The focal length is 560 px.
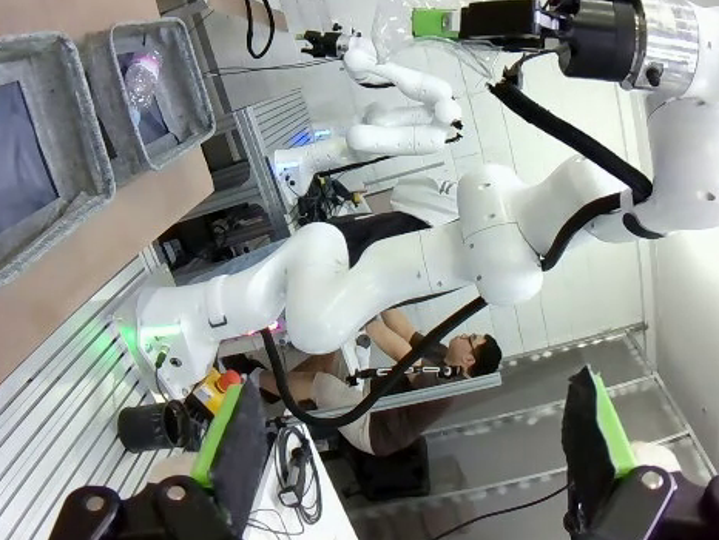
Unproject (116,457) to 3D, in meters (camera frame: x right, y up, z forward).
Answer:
(-0.403, -0.312, 0.831)

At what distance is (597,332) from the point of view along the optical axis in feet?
13.015

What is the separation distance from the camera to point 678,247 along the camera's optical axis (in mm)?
2970

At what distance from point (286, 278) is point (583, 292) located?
11.157 ft

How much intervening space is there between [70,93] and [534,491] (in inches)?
123.62

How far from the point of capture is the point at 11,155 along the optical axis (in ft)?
1.795

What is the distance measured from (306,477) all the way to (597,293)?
3.199 m

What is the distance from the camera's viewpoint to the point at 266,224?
2.954 meters

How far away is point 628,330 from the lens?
392.1cm

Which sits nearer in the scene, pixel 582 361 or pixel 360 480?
pixel 360 480

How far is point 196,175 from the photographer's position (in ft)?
3.444

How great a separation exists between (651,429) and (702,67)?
3326mm

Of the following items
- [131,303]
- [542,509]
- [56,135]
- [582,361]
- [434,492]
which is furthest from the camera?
[582,361]

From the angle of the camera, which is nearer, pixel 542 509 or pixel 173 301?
pixel 173 301

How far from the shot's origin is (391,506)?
316.9 cm

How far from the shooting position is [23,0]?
0.585 meters

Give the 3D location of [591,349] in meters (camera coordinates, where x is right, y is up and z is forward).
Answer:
(1.724, -0.606, 3.898)

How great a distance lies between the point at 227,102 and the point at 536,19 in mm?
3022

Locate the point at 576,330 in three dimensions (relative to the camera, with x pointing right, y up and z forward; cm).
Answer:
(162.4, -46.9, 397.5)

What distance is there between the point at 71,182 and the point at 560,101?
3.342 m

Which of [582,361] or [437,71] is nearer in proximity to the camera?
[437,71]

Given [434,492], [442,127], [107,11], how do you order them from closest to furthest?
[107,11], [442,127], [434,492]

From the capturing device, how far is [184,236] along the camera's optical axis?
7.676 ft
